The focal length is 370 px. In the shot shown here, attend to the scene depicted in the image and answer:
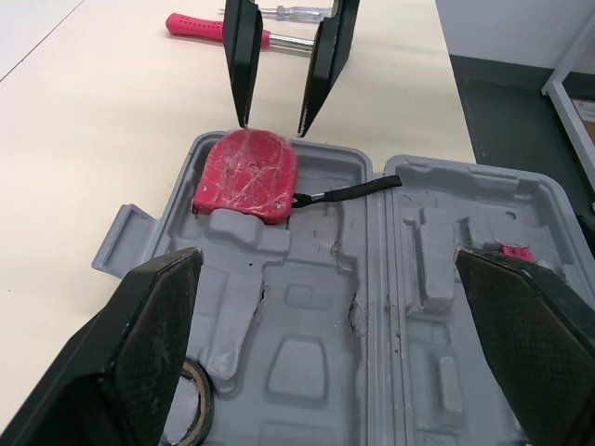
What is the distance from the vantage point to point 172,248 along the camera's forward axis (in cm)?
20.4

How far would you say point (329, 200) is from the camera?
22.6cm

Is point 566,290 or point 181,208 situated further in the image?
point 181,208

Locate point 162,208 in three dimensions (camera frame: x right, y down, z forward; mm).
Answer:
(-89, -11, 236)

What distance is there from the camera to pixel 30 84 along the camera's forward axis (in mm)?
305

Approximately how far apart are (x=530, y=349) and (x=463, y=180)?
19.5 cm

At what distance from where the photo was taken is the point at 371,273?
193mm

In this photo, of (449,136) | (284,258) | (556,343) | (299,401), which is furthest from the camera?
(449,136)

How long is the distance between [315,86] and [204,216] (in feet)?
0.342

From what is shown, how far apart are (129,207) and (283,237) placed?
0.083 metres

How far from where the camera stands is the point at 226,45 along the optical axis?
0.165 m

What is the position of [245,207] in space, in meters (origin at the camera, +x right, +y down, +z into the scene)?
(-0.031, -0.010, 0.213)

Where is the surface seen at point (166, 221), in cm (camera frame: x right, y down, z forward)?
(-7.4, -0.2, 20.4)

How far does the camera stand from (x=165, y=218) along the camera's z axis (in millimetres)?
202

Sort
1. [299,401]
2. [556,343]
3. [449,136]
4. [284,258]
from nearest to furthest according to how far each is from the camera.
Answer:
[556,343]
[299,401]
[284,258]
[449,136]

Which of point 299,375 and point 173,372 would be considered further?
point 299,375

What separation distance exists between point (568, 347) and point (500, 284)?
2.1 centimetres

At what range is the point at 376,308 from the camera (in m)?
0.182

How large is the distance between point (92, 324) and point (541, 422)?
82 mm

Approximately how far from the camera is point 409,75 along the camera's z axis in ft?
1.153

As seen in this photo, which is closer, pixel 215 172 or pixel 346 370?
pixel 346 370

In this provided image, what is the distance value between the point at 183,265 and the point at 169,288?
11mm

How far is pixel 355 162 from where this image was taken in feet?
0.806
